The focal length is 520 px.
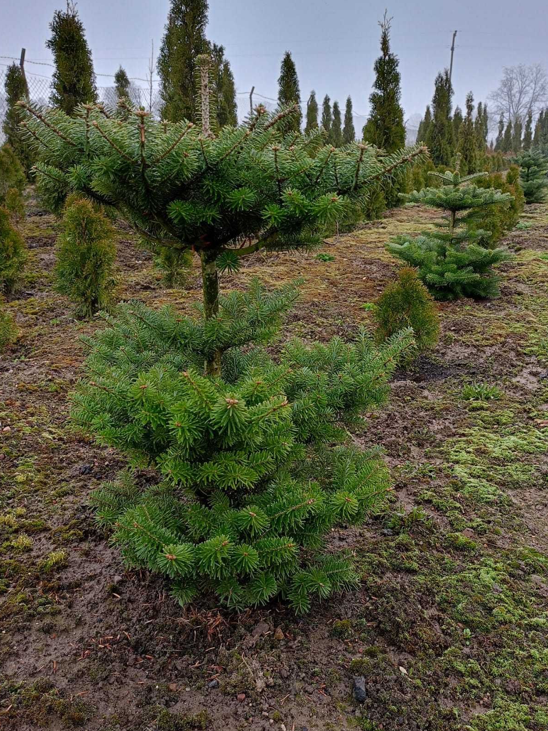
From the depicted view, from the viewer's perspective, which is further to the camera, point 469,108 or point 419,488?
point 469,108

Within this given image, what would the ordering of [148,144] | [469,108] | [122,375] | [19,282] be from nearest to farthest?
[148,144]
[122,375]
[19,282]
[469,108]

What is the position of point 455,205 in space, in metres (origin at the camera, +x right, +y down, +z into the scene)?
(2.43, -2.14, 6.81)

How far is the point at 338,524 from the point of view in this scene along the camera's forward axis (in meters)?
3.07

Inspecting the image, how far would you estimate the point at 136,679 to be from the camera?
2109 mm

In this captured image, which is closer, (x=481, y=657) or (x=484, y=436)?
(x=481, y=657)

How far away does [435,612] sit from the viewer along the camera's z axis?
2452 millimetres

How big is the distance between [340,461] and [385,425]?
1.92 meters

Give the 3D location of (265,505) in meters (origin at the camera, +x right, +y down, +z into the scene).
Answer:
(-0.03, 0.56, 2.11)

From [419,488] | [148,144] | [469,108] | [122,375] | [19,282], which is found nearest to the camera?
[148,144]

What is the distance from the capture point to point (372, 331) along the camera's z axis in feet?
18.8

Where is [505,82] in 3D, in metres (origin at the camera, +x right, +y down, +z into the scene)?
(35.09, -43.00, 76.58)

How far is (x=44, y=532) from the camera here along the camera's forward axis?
9.57 ft

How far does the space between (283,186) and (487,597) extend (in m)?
2.15

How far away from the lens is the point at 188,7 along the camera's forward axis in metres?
10.0

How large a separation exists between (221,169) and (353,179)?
49 centimetres

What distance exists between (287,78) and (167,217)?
47.8ft

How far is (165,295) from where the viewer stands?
6.97 m

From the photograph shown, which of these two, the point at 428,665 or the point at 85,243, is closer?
the point at 428,665

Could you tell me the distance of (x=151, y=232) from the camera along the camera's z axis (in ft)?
7.64

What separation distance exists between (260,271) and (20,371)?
14.2 ft

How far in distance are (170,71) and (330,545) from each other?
423 inches

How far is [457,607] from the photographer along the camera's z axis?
2468 mm
